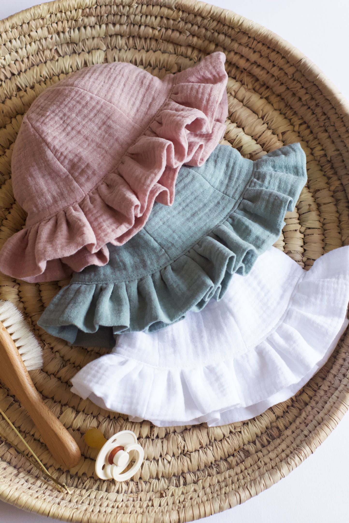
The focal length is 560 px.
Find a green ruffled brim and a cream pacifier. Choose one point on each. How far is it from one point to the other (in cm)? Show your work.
Green ruffled brim: at (184, 271), depth ≈ 50.4 cm
Cream pacifier: at (115, 454), depth ≈ 48.4 cm
Offset in the image plane ≈ 16.9 cm
Depth offset = 50.4 − 48.4 = 2.0 cm
Distance = √(offset in the image plane² + depth offset²) = √(16.9² + 2.0²) = 17.0 cm
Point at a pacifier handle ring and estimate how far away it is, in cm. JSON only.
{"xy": [135, 465], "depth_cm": 49.4}
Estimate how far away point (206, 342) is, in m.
0.51
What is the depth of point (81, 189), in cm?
49.8
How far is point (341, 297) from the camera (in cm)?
52.5
